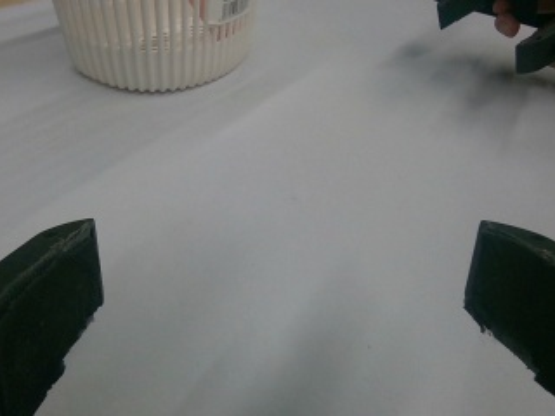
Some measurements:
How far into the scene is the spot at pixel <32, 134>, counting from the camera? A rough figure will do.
22 cm.
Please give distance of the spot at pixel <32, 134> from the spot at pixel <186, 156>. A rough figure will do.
9 cm.
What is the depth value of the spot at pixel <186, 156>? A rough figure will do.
22 cm.
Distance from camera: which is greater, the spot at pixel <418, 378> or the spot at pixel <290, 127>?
The spot at pixel <290, 127>.
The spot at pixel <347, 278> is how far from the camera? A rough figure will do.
18 cm.
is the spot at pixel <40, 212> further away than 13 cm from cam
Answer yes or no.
Yes.
